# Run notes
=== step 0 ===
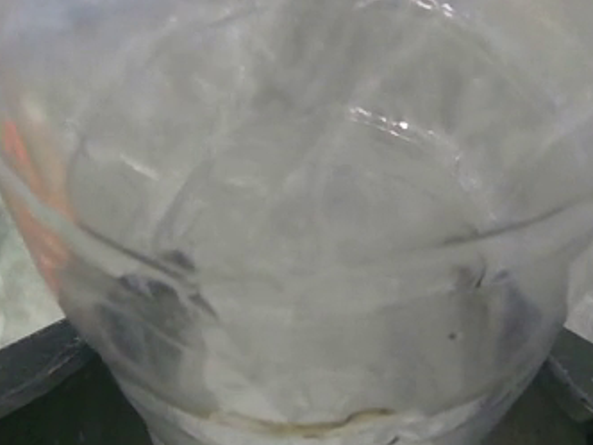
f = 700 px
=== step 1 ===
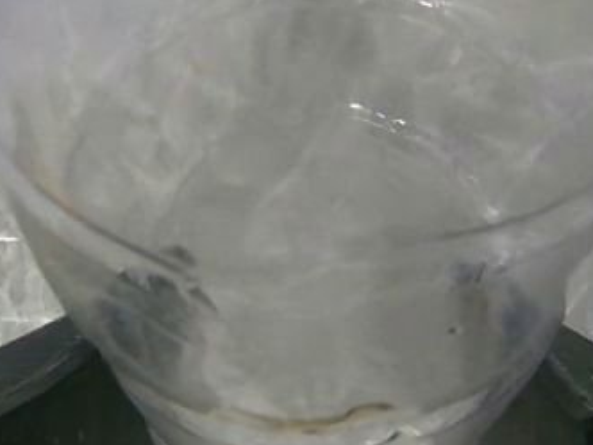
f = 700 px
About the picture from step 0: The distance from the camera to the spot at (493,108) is 0.306 m.
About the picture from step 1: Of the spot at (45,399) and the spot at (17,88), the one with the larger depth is the spot at (17,88).
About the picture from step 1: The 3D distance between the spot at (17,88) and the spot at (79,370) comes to 0.279 m.
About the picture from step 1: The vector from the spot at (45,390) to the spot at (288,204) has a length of 0.217 m.
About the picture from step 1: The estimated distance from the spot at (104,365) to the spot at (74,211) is 0.231 m.
